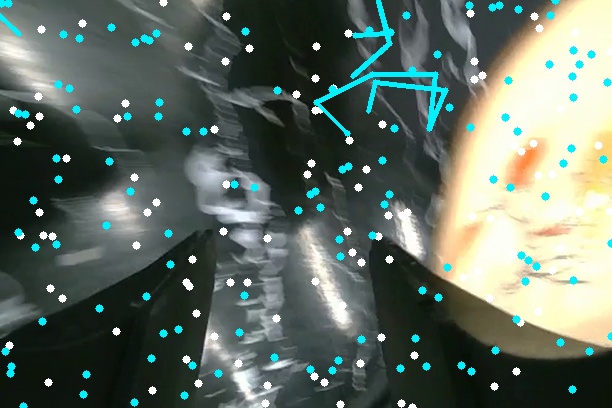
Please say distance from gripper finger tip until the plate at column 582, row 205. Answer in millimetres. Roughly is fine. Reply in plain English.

It's 121 mm.

